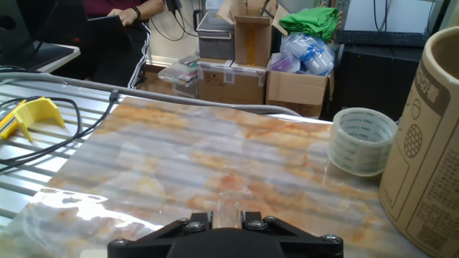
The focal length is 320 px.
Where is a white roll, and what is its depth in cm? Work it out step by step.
Pixel: (363, 128)
Edges: (350, 172), (369, 109)
Size in pixels = √((369 − 350)² + (172 − 109)²) = 66 px
Actual size ≈ 10.9 cm
Depth = focal length × actual size ÷ size in pixels = 320 × 10.9 ÷ 66 = 52.8 cm
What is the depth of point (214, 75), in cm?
179.2
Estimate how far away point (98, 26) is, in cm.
113.6
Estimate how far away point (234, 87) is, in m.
1.792
